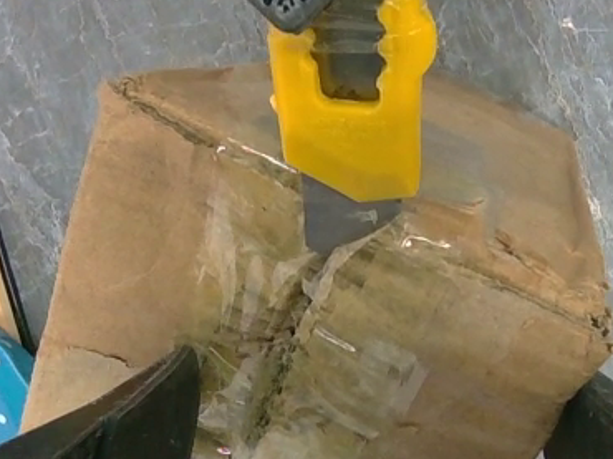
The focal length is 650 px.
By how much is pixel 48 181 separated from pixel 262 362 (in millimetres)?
323

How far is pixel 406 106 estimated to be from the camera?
0.319ft

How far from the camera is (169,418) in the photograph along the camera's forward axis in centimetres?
12.1

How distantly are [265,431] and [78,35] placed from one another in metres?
0.30

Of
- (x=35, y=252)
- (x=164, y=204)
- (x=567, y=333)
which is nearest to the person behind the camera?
(x=567, y=333)

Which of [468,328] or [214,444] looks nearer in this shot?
[468,328]

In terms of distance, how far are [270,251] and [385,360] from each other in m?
0.03

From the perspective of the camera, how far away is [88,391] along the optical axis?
0.15 meters

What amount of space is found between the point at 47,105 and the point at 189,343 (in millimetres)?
303

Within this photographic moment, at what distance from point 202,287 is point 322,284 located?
26mm

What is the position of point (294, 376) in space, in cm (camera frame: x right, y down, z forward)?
(-0.2, 2.9, 12.6)

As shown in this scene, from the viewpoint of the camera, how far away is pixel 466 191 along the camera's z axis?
4.91 inches

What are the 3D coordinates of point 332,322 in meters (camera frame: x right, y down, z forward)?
(0.005, 0.017, 0.120)

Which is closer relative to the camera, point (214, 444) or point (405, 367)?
point (405, 367)

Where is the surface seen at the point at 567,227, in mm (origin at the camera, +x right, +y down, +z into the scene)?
(53, 0, 127)

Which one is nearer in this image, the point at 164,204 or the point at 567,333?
the point at 567,333

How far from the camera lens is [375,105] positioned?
0.323 ft

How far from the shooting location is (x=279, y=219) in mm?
119

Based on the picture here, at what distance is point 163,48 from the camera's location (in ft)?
1.18

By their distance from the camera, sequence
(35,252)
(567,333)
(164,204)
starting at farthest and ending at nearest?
(35,252), (164,204), (567,333)

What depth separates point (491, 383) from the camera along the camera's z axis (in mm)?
114

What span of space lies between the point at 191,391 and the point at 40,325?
1.165 feet

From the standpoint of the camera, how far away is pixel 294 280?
0.12m
